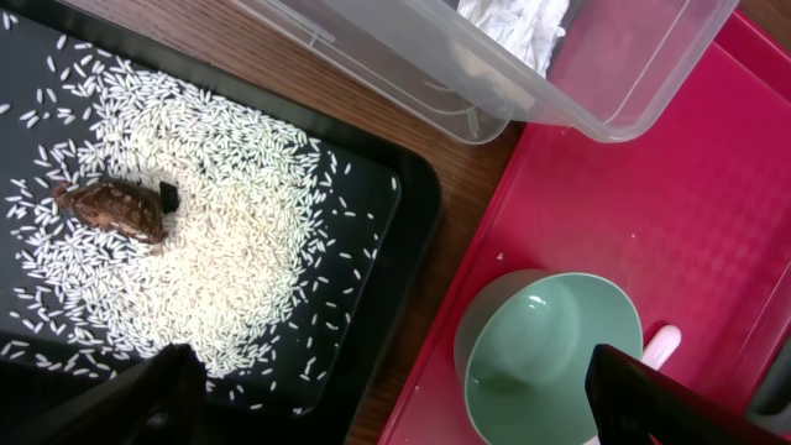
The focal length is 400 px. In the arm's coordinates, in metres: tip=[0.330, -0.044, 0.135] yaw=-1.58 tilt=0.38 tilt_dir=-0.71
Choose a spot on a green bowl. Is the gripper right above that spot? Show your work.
Green bowl: at (541, 314)
Where the gripper would land: (332, 241)
Error right in the picture ≈ 0.143 m
Error up in the picture ≈ -0.058 m
Picture right, in the arm's axes = (cos(yaw), sin(yaw)) = (cos(-1.58), sin(-1.58)) = (-0.009, -1.000)
Picture up, in the arm's axes = (-sin(yaw), cos(yaw)) = (1.000, -0.009)
Move = error right × picture right + error up × picture up = 0.143 × (-0.009, -1.000) + (-0.058) × (1.000, -0.009) = (-0.059, -0.142) m
Goal = tip + move = (0.330, -0.044) + (-0.059, -0.142) = (0.271, -0.186) m
Length of the move = √((-0.059)² + (-0.142)²) = 0.154 m
Lined up (within 0.02 m)? 0.154 ≥ 0.02, so no
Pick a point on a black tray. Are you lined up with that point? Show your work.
Black tray: at (37, 388)
Where the gripper would land: (332, 241)
Error right in the picture ≈ -0.154 m
Error up in the picture ≈ -0.072 m
Picture right, in the arm's axes = (cos(yaw), sin(yaw)) = (cos(-1.58), sin(-1.58)) = (-0.009, -1.000)
Picture up, in the arm's axes = (-sin(yaw), cos(yaw)) = (1.000, -0.009)
Move = error right × picture right + error up × picture up = -0.154 × (-0.009, -1.000) + (-0.072) × (1.000, -0.009) = (-0.071, 0.155) m
Goal = tip + move = (0.330, -0.044) + (-0.071, 0.155) = (0.259, 0.111) m
Length of the move = √((-0.071)² + 0.155²) = 0.170 m
Lined up (within 0.02 m)? 0.170 ≥ 0.02, so no
